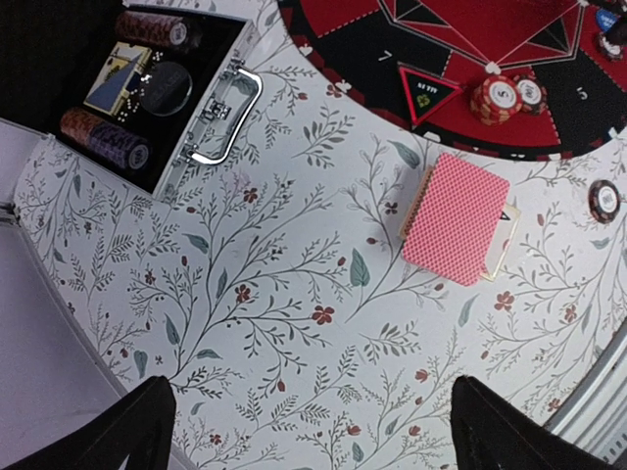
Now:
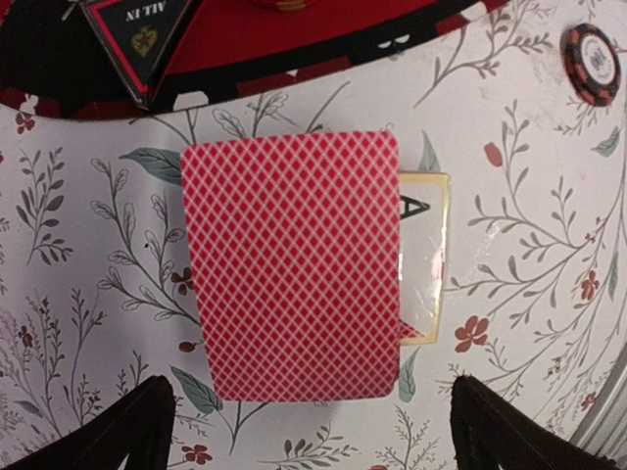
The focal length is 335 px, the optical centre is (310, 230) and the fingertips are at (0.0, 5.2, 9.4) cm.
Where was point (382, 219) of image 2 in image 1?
[494, 214]
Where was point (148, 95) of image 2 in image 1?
[416, 124]
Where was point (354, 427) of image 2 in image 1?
[427, 329]
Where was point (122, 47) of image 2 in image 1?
[412, 97]
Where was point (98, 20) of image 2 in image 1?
[404, 77]
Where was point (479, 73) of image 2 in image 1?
[546, 183]
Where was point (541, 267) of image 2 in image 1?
[547, 285]
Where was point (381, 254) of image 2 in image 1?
[489, 226]
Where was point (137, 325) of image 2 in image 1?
[349, 218]
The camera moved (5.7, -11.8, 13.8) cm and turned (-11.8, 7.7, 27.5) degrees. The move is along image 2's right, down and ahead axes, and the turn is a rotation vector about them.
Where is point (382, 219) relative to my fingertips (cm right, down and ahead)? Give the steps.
Same point in image 1: (494, 214)
Lens distortion: too large to triangulate
Depth by eye ≈ 9.4 cm
Right of the camera = (x - centre x) · depth / focal length = (382 - 310) · 9.4 / 335 = 2.0 cm
Down from the camera = (y - centre y) · depth / focal length = (219 - 230) · 9.4 / 335 = -0.3 cm
From the fingertips = (right, down, depth) - fingertips = (2.0, -0.3, 9.4) - (0.0, 5.2, 9.4) = (2.0, -5.5, 0.0) cm
Would closing now pinch that exact spot? no
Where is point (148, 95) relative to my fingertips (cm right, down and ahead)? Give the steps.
Same point in image 1: (416, 124)
Lens distortion: too large to triangulate
Depth by eye ≈ 11.7 cm
Right of the camera ≈ -6.6 cm
Down from the camera ≈ -5.5 cm
From the fingertips = (right, down, depth) - fingertips = (-6.6, -5.5, 11.7) - (0.0, 5.2, 9.4) = (-6.6, -10.7, 2.3) cm
Would closing now pinch that exact spot? no
